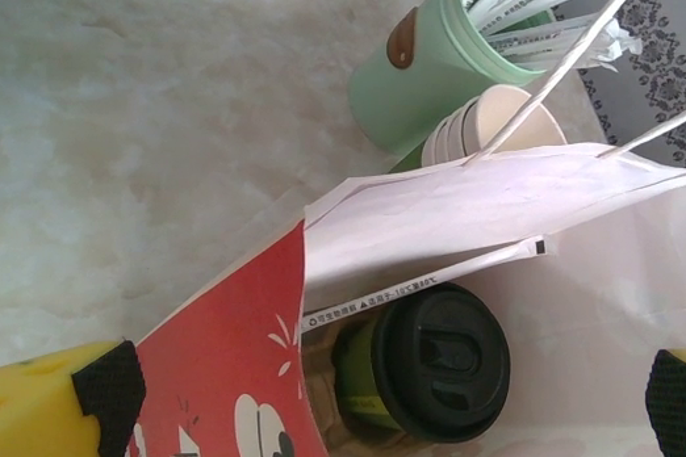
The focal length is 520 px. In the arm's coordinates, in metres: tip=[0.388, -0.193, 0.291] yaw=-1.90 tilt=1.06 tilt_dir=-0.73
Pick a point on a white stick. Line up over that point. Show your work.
White stick: pixel (528, 247)
Where the gripper would land: (269, 395)
Offset right in the image ≈ 0.170 m
Offset up in the image ≈ 0.093 m
Image right, in the arm's axes = (cos(yaw), sin(yaw)) = (cos(-1.90), sin(-1.90)) = (-0.323, -0.946)
Image up, in the arm's axes = (-sin(yaw), cos(yaw)) = (0.946, -0.323)
Move = offset right × image right + offset up × image up = 0.170 × (-0.323, -0.946) + 0.093 × (0.946, -0.323) = (0.033, -0.191) m
Goal = tip + move = (0.388, -0.193) + (0.033, -0.191) = (0.421, -0.384) m
Length of the move = √(0.033² + (-0.191)²) = 0.194 m
Lined up before the move (within 0.02 m)? 0.194 ≥ 0.02, so no
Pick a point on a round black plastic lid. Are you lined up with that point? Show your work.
Round black plastic lid: pixel (442, 356)
Where the gripper would land: (269, 395)
Offset right in the image ≈ 0.130 m
Offset up in the image ≈ 0.033 m
Image right, in the arm's axes = (cos(yaw), sin(yaw)) = (cos(-1.90), sin(-1.90)) = (-0.323, -0.946)
Image up, in the arm's axes = (-sin(yaw), cos(yaw)) = (0.946, -0.323)
Move = offset right × image right + offset up × image up = 0.130 × (-0.323, -0.946) + 0.033 × (0.946, -0.323) = (-0.011, -0.134) m
Goal = tip + move = (0.388, -0.193) + (-0.011, -0.134) = (0.377, -0.327) m
Length of the move = √((-0.011)² + (-0.134)²) = 0.134 m
Lined up (within 0.02 m)? 0.134 ≥ 0.02, so no
